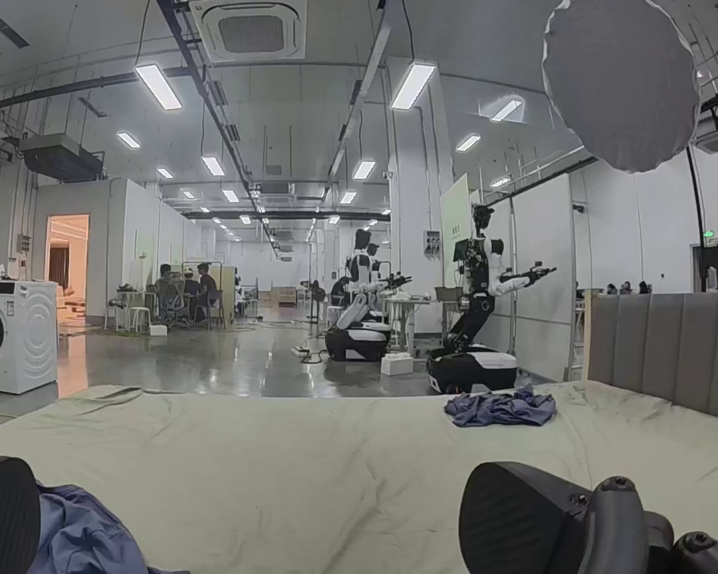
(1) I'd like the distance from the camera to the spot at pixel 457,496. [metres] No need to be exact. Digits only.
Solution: 0.60
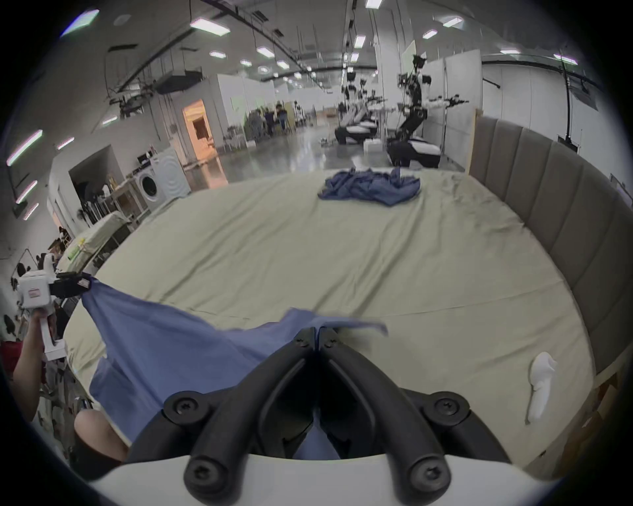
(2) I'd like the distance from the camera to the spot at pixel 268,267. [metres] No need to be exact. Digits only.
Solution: 0.42
